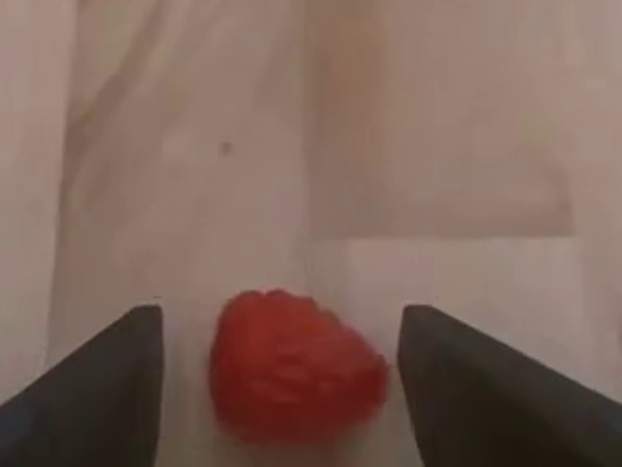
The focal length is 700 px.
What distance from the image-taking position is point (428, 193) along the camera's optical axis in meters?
0.128

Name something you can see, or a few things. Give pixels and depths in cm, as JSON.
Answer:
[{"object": "red toy raspberry", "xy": [292, 368], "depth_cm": 10.6}]

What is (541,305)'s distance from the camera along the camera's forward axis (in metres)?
0.123

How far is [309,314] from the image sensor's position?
0.367 feet

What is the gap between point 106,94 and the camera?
0.427 feet

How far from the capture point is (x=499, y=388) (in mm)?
80

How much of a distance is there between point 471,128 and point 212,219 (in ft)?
0.165

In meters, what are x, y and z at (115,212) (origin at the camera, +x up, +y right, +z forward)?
(0.004, -0.035, 0.123)

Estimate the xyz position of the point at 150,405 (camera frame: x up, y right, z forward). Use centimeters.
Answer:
(-2.3, -2.2, 9.2)

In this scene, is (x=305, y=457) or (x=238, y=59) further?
(x=238, y=59)

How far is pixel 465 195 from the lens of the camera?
12.8 centimetres

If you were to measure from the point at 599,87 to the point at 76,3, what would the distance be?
103 millimetres

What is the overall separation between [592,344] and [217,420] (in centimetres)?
6.3

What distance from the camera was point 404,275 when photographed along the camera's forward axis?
0.403ft

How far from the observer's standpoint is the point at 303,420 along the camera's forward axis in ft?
0.350

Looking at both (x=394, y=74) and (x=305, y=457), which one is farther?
(x=394, y=74)
